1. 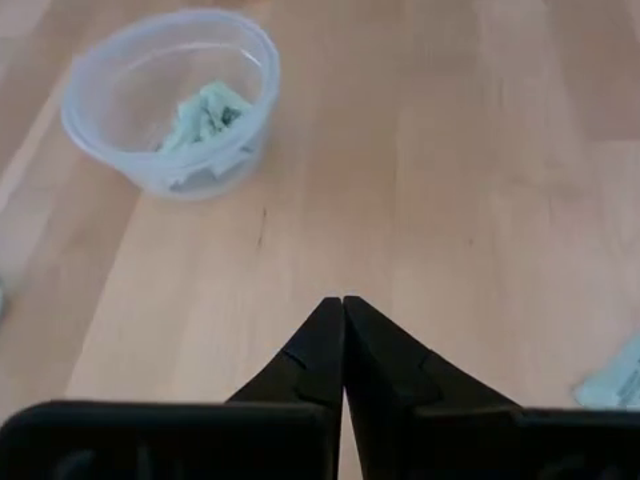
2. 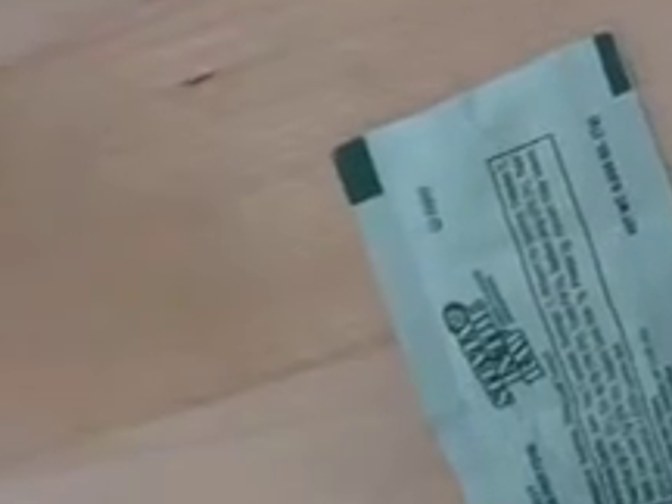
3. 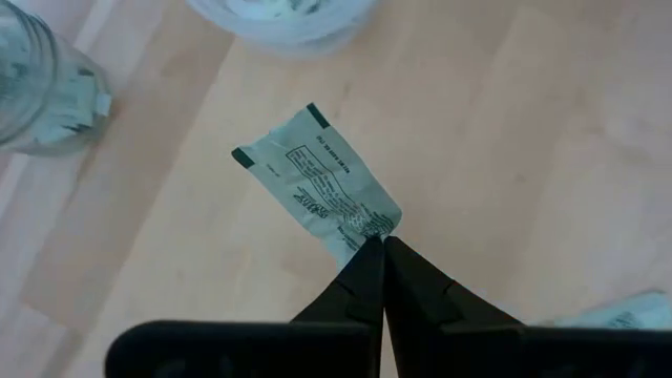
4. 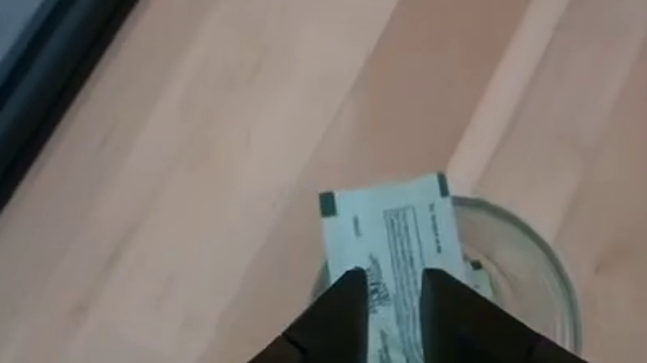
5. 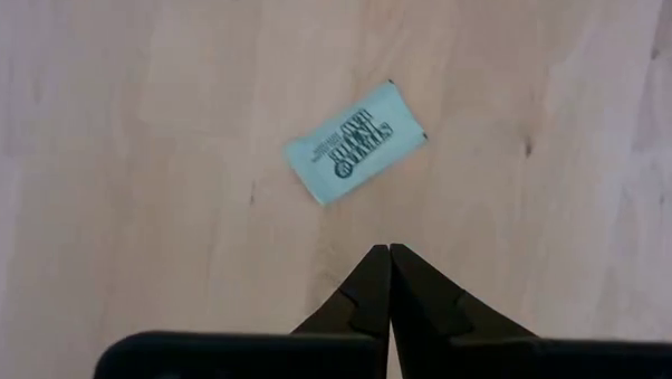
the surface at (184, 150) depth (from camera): 167 millimeters
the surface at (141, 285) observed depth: 165 millimeters
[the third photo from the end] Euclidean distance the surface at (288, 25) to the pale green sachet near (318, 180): 75 millimeters
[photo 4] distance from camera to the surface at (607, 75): 189 millimeters
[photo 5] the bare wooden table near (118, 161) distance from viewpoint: 166 millimeters
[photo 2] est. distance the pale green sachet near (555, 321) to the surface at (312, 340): 28 millimeters
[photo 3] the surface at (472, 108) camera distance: 178 millimeters
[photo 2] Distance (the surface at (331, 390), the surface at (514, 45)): 42 millimeters
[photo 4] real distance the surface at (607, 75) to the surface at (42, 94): 209 millimeters
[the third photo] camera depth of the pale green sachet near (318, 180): 106 millimeters
